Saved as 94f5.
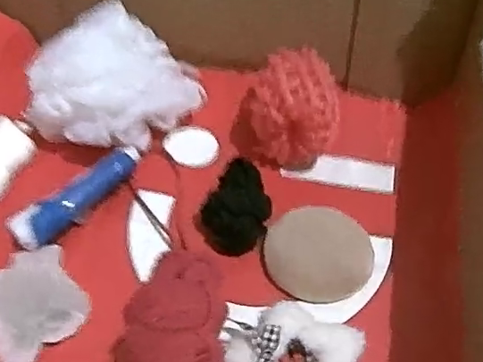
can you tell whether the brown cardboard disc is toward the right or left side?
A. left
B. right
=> B
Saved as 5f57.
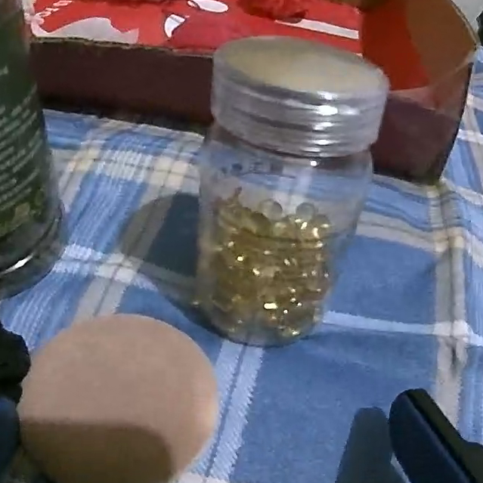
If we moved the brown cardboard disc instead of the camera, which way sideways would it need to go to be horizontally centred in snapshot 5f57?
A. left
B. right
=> B
